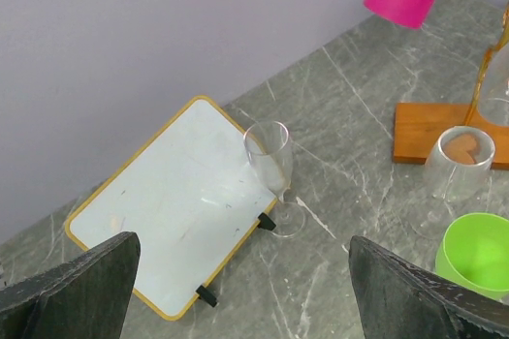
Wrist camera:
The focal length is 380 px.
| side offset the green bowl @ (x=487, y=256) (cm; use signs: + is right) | 27.2 |
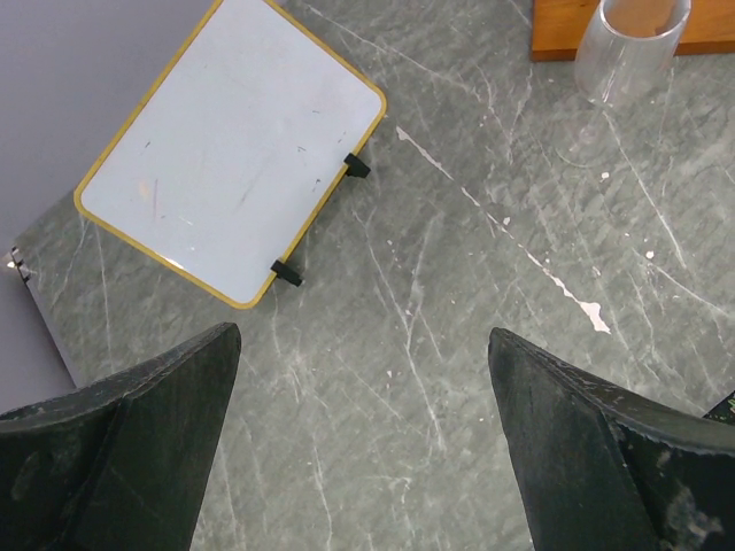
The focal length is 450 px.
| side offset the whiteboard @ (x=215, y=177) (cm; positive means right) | -16.6 |
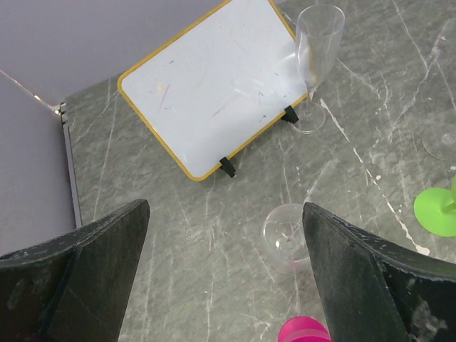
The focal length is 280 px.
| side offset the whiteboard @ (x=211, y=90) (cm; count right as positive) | -3.2 |
